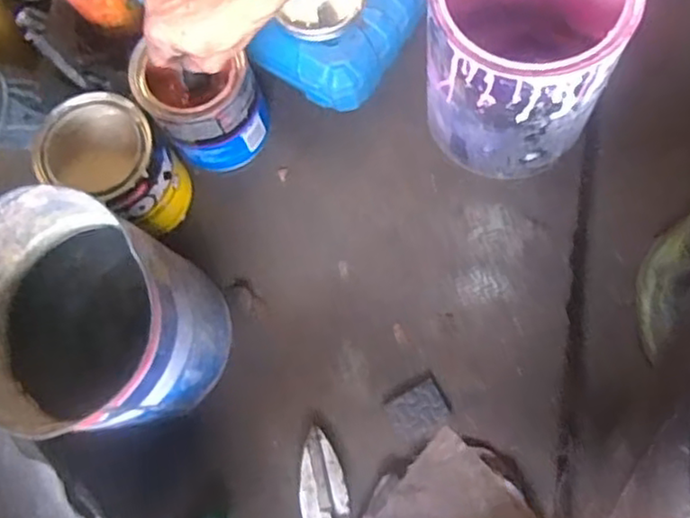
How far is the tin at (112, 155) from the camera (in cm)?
64.1
